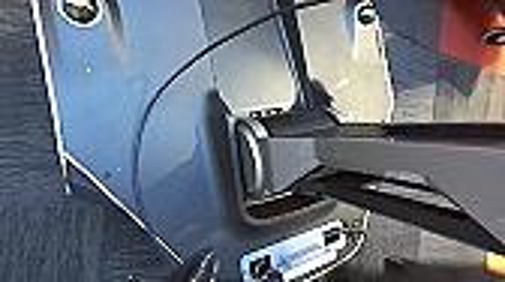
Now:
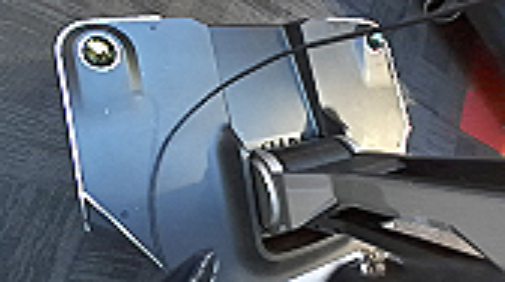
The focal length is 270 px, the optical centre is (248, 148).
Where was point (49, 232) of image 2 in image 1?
[71, 256]
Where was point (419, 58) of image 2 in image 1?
out of view
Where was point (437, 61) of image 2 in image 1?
out of view
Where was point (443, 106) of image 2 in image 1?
[421, 33]
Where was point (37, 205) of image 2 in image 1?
[50, 237]
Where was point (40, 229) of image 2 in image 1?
[61, 256]
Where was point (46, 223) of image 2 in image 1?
[65, 250]
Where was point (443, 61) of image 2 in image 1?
out of view
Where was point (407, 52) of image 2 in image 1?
out of view
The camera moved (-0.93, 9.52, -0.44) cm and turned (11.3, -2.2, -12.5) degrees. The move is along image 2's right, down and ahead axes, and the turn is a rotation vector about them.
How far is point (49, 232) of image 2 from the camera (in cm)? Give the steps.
In image 1: (71, 256)
Lens distortion: small
Corrected for the turn = (71, 256) rotated by (-11.3, 2.2, 12.5) degrees = (44, 275)
Shift in y = 275 - 232 = 43 px
Pixels from centre = 275 - 148 = 127 px
Depth = (focal length · move down - pixels from centre · move ahead) / shift = (270 · 9.52 - 127 · (-0.44)) / 43 = (2570.4 - (-55.88)) / 43 = 2626.28 / 43 = 61.1 cm
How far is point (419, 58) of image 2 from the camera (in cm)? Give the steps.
In image 1: out of view, so can't triangulate
Estimated depth ≈ 112.5 cm
